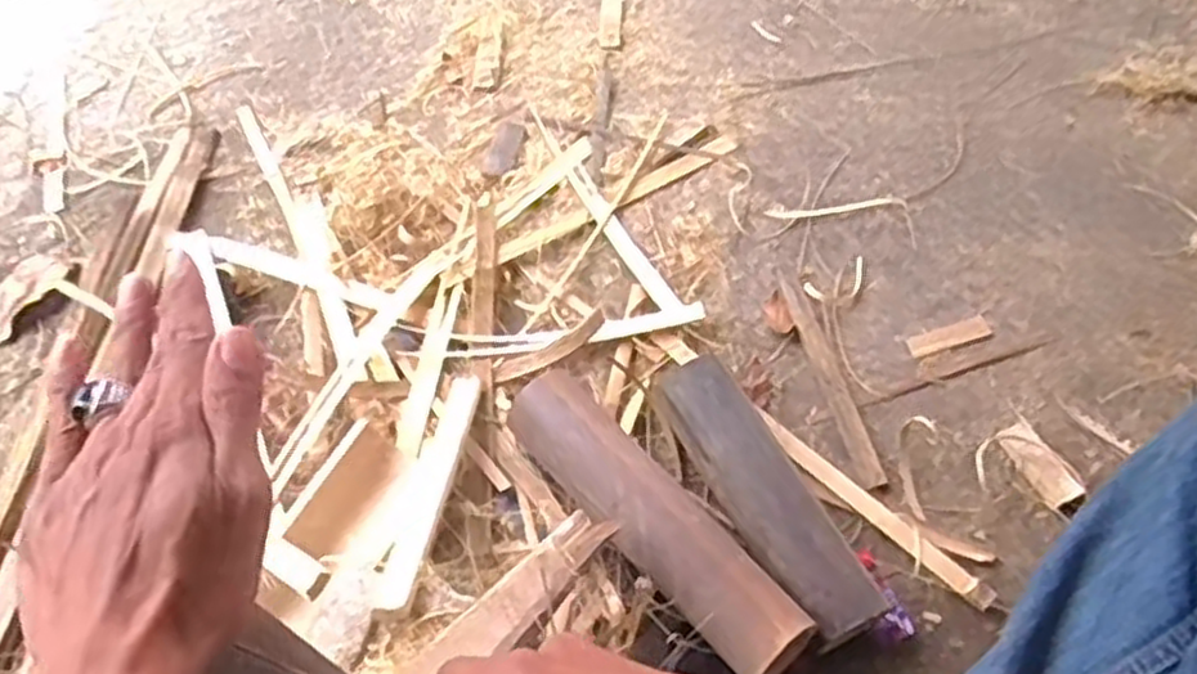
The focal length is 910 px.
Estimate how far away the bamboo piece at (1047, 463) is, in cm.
75.1
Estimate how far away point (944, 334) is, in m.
0.822
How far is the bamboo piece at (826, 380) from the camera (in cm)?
80.9
